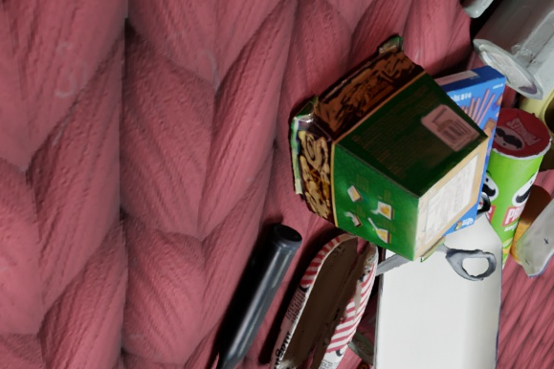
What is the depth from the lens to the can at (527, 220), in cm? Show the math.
Edge pixels: (544, 188), (510, 256)
Actual size parallel to the image plane ≈ 10.0 cm
Size in the image = √((544 − 510)² + (256 − 188)²) = 76 px
Focal length ≈ 880 px
Depth = focal length × actual size / size in the image = 880 × 10.0 / 76 = 115.8 cm
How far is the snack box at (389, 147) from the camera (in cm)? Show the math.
Edge pixels: (309, 97), (439, 241)
Actual size parallel to the image plane ≈ 14.3 cm
Size in the image = √((439 − 309)² + (241 − 97)²) = 194 px
Depth = focal length × actual size / size in the image = 880 × 14.3 / 194 = 64.9 cm
